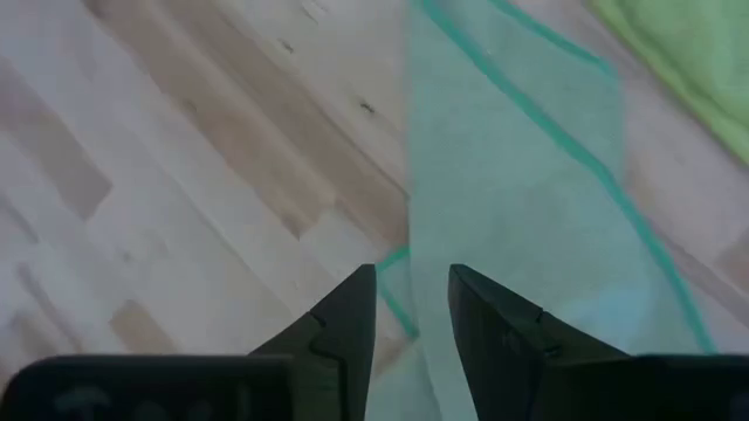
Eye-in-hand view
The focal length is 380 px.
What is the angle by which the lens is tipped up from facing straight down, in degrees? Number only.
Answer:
13
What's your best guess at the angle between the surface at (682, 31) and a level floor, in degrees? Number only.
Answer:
16
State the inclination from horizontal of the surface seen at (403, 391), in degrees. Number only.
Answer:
0
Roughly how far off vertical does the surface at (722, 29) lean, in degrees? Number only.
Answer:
76
